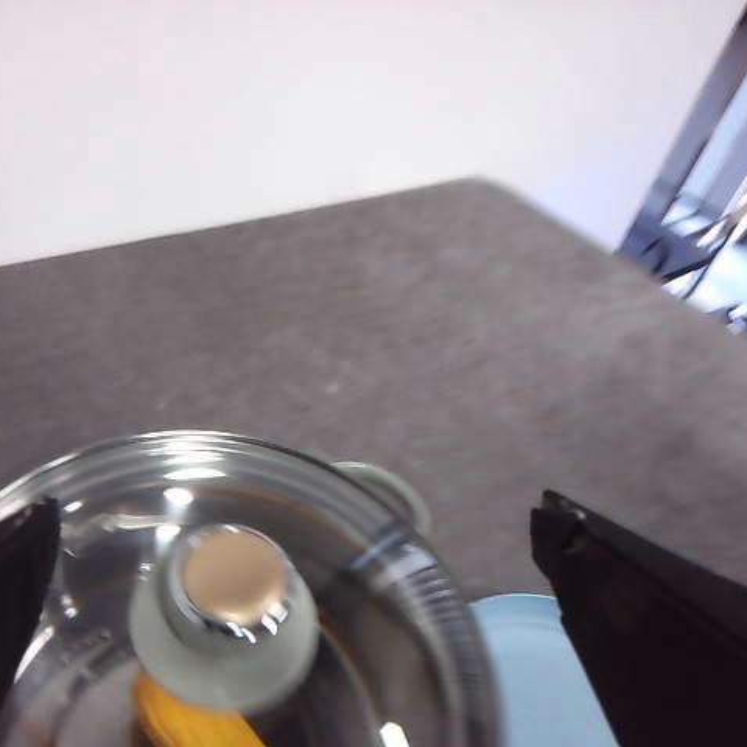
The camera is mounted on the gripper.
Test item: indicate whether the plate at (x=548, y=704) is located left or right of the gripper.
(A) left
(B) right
(B)
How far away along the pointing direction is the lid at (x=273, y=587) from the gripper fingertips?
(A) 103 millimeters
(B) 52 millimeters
(A)
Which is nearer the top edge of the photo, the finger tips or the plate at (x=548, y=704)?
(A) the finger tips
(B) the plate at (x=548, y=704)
(A)
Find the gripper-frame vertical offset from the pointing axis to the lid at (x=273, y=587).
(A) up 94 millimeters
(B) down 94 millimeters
(B)
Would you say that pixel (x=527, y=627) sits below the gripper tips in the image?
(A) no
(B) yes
(B)
